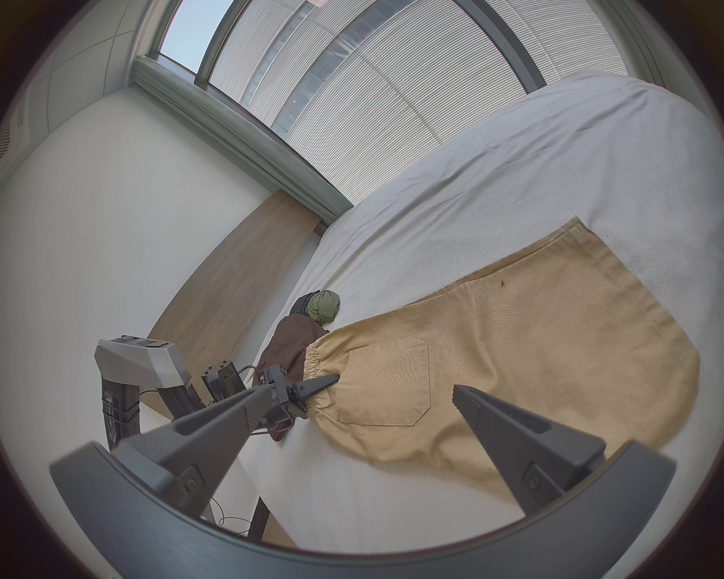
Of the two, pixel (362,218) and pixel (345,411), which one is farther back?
pixel (362,218)
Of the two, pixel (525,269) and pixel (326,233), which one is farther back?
pixel (326,233)
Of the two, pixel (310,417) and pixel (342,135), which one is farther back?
pixel (342,135)
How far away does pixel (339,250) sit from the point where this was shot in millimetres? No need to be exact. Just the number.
855
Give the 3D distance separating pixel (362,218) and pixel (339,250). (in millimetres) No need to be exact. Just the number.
210
